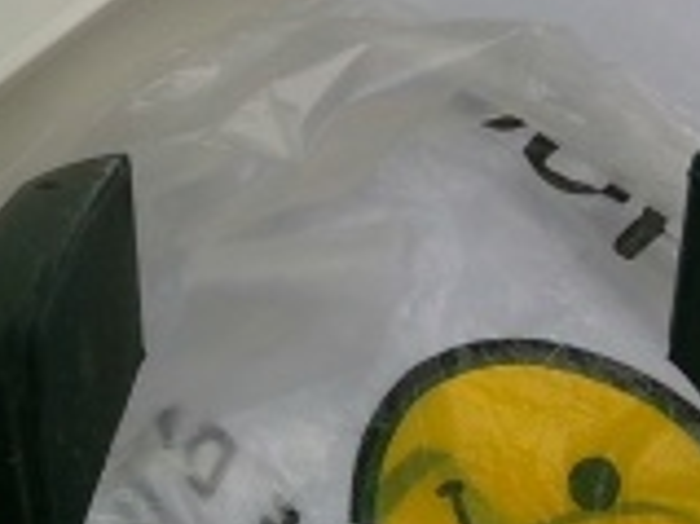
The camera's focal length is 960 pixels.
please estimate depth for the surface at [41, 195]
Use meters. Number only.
0.092
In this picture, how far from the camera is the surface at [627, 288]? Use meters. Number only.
0.224
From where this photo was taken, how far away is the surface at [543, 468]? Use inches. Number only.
8.7
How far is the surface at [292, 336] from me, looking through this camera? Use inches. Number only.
9.2
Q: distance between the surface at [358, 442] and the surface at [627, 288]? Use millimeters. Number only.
72
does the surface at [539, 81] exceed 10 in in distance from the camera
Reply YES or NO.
NO
